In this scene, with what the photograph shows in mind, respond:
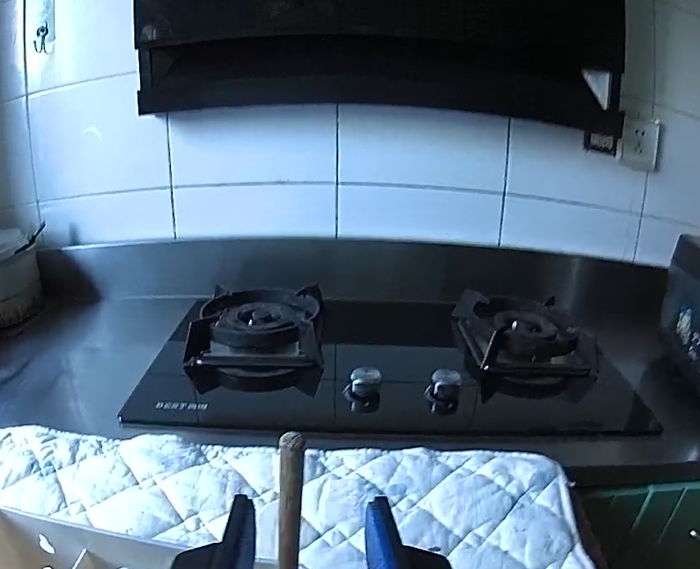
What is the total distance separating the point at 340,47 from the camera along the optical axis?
836 millimetres

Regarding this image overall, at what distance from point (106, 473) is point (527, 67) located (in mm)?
928

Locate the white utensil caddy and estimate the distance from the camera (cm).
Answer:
[20,531], 22.1 cm

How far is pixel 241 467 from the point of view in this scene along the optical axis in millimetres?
482

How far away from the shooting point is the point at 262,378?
0.703 m

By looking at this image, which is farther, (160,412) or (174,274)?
(174,274)

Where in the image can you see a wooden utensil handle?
(291, 523)

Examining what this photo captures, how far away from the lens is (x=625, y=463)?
1.778ft

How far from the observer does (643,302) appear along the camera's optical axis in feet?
3.301

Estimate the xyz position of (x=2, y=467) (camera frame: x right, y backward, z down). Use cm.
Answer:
(-39.2, -44.1, 19.0)

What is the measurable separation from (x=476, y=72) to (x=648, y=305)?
24.80 inches

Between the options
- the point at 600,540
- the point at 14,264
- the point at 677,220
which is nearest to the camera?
the point at 600,540

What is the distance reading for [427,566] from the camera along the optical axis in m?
0.088

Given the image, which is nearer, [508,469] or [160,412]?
[508,469]

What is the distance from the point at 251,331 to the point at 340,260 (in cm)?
30.7

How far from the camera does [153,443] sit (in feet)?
1.651

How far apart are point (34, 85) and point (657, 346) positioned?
4.558 feet

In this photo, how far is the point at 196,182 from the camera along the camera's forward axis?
975mm

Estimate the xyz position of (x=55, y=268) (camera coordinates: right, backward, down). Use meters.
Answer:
(-0.646, -0.986, -0.060)
